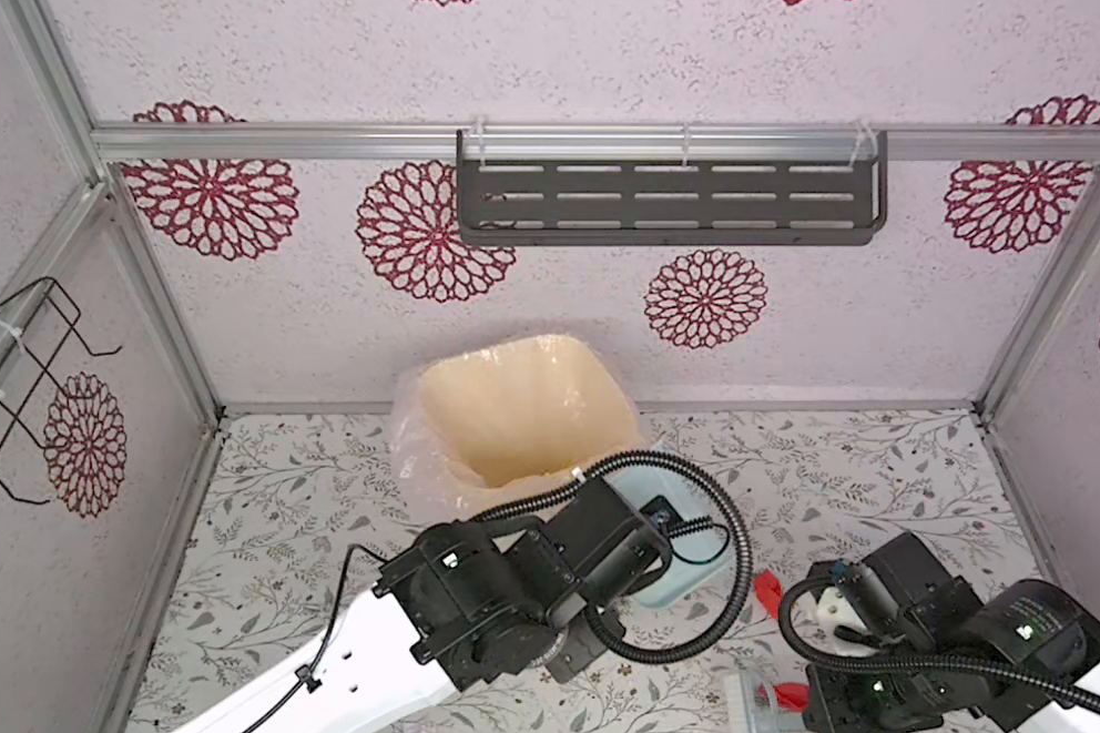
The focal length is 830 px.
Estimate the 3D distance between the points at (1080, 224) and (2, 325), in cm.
121.6
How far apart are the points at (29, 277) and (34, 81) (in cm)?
21.6
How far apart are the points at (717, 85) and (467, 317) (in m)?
0.446
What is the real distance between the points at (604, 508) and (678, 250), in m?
0.690
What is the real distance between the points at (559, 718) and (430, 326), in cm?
56.9
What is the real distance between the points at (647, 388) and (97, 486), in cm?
75.3
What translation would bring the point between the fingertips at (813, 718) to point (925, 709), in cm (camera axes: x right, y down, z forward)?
3.0, -5.1, -15.9
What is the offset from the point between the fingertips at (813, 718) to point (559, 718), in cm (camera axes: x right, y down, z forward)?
-22.8, 5.6, 20.0
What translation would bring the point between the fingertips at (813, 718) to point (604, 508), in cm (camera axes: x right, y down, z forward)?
-19.7, -19.3, -24.2
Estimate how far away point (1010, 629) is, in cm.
48.8
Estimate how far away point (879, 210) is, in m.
0.926
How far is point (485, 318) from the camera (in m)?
1.161
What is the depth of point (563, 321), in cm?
117.0
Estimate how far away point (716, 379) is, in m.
1.257
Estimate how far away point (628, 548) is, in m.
0.501
